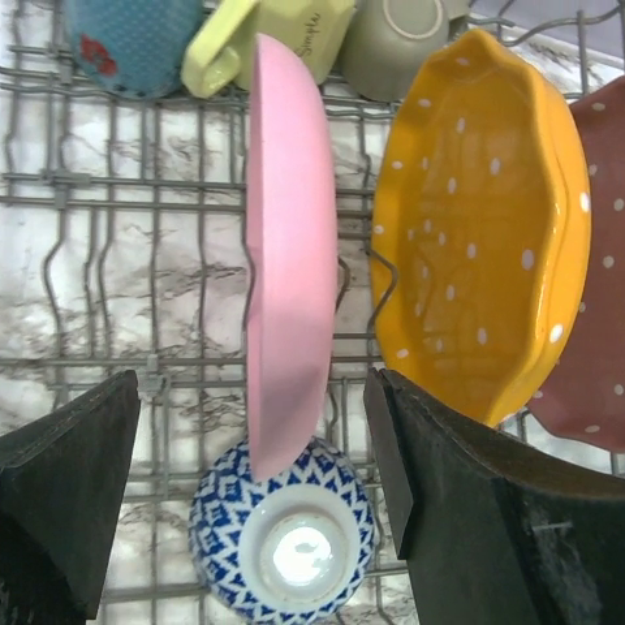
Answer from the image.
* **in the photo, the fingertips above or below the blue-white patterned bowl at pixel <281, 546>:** Above
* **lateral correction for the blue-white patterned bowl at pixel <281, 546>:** Right: 0.9 cm
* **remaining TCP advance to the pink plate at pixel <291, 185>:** 5.1 cm
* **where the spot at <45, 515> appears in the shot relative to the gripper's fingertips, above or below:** Below
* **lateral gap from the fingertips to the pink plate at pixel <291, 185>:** Right: 1.1 cm
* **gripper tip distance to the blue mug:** 23.0 cm
